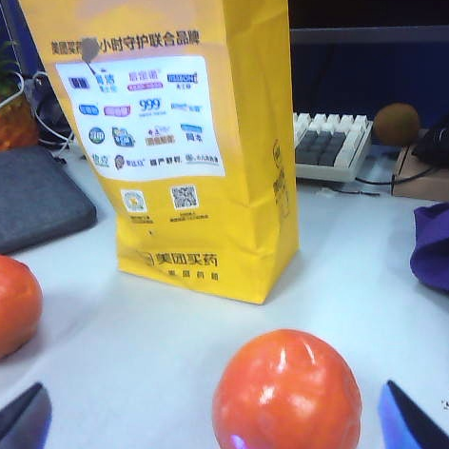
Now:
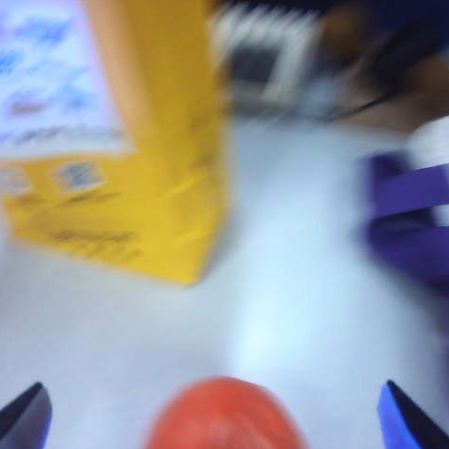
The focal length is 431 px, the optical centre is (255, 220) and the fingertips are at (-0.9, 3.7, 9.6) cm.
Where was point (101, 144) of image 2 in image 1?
[201, 169]
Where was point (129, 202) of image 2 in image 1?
[216, 222]
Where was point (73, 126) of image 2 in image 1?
[184, 154]
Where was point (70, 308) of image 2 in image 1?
[159, 320]
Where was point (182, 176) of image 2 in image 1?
[258, 194]
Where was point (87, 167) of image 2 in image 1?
[188, 191]
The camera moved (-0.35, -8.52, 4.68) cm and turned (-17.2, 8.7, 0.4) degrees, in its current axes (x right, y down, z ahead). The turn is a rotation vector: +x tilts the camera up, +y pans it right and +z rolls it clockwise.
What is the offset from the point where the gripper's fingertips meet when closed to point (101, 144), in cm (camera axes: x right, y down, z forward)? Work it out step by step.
In image 1: (201, 169)
Lens distortion: small
With the camera's turn undone = (201, 169) rotated by (17.2, -8.7, -0.4) degrees = (123, 25)
Disparity in y = 25 - 144 = -119 px
Pixels from centre = 25 - 220 = -195 px
Depth = (focal length × move down - pixels from centre × move ahead) / disparity = (431 × (-8.52) - (-195) × 4.68) / (-119) = (-3672.12 - (-912.6)) / (-119) = -2759.52 / (-119) = 23.2 cm
Right of the camera = (x - centre x) × depth / focal length = (101 - 255) × 23.2 / 431 = -8.3 cm
Down from the camera = (y - centre y) × depth / focal length = (144 - 220) × 23.2 / 431 = -4.1 cm
From the fingertips = (right, down, depth) - fingertips = (-8.3, -4.1, 23.2) - (-0.9, 3.7, 9.6) = (-7.4, -7.8, 13.6) cm
Would the fingertips close on that exact spot? no
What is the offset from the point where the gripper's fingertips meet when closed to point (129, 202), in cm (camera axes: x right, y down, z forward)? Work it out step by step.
In image 1: (216, 222)
Lens distortion: small
With the camera's turn undone = (216, 222) rotated by (17.2, -8.7, -0.4) degrees = (144, 87)
Disparity in y = 87 - 202 = -115 px
Pixels from centre = 87 - 220 = -133 px
Depth = (focal length × move down - pixels from centre × move ahead) / disparity = (431 × (-8.52) - (-133) × 4.68) / (-115) = (-3672.12 - (-622.44)) / (-115) = -3049.68 / (-115) = 26.5 cm
Right of the camera = (x - centre x) × depth / focal length = (129 - 255) × 26.5 / 431 = -7.7 cm
Down from the camera = (y - centre y) × depth / focal length = (202 - 220) × 26.5 / 431 = -1.1 cm
From the fingertips = (right, down, depth) - fingertips = (-7.7, -1.1, 26.5) - (-0.9, 3.7, 9.6) = (-6.8, -4.8, 16.9) cm
Would the fingertips close on that exact spot? no
